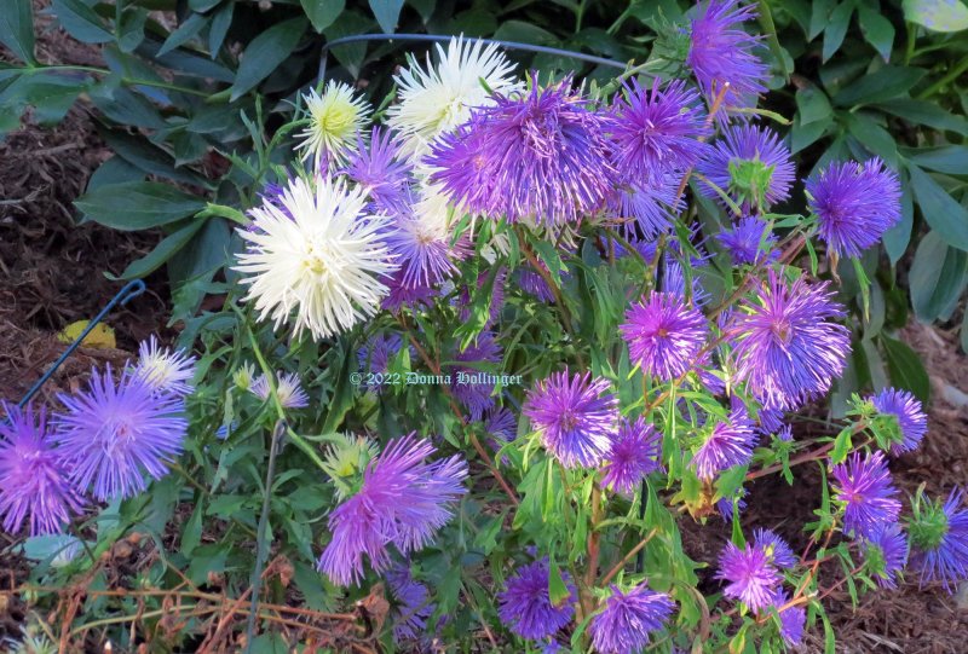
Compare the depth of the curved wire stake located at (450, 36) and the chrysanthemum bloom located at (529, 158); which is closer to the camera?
Looks like the chrysanthemum bloom.
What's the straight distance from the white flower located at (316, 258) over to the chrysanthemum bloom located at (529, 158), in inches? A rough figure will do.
It's about 5 in.
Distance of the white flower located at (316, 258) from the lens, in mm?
Around 879 mm.
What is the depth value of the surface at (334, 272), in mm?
Maybe 874 mm.
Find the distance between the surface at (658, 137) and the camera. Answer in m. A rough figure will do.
It's 0.89 m away.
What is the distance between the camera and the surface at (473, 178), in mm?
It's 872 mm away.
